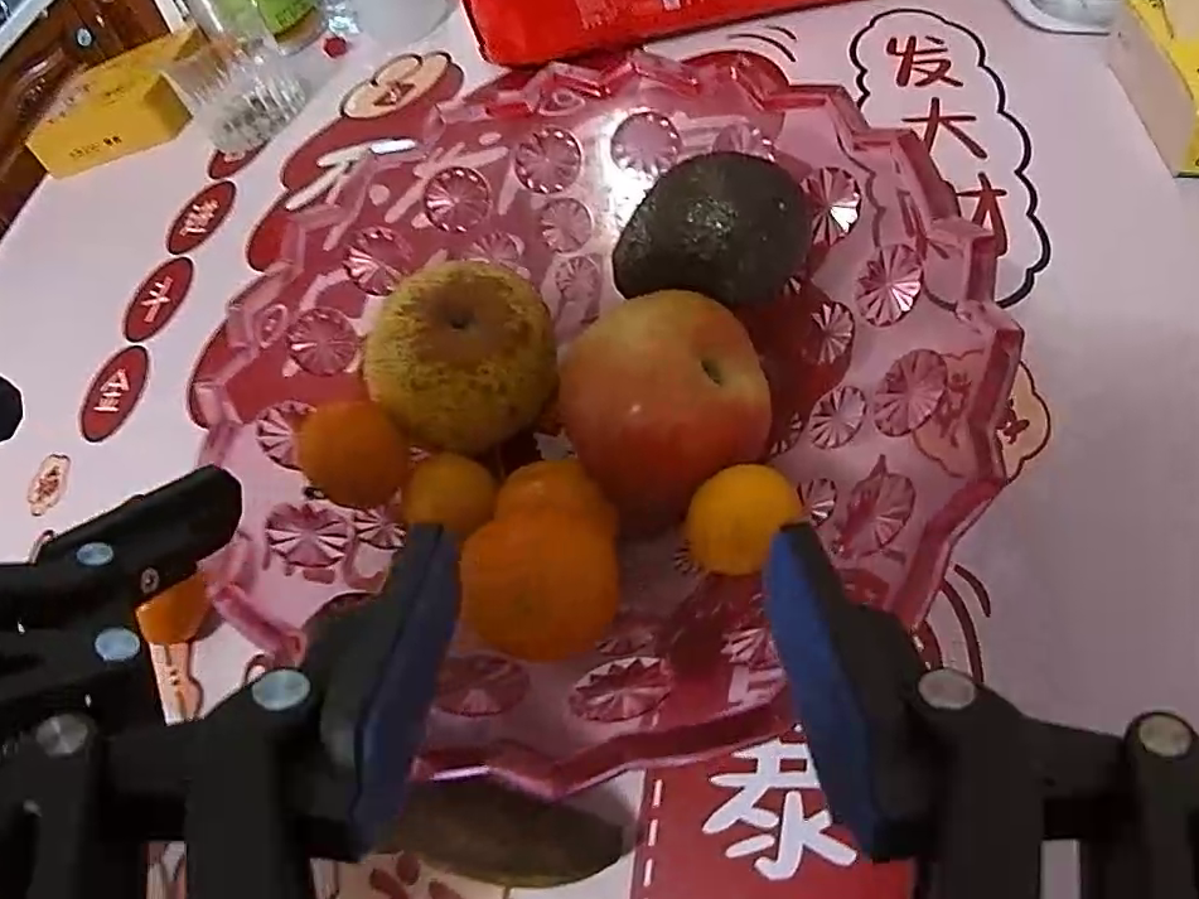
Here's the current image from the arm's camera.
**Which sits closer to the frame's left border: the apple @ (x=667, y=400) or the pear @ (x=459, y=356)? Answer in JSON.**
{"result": "the pear"}

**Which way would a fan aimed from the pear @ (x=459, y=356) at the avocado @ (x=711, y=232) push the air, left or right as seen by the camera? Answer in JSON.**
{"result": "right"}

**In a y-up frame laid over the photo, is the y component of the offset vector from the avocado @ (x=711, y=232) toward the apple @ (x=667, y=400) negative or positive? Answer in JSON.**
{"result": "negative"}

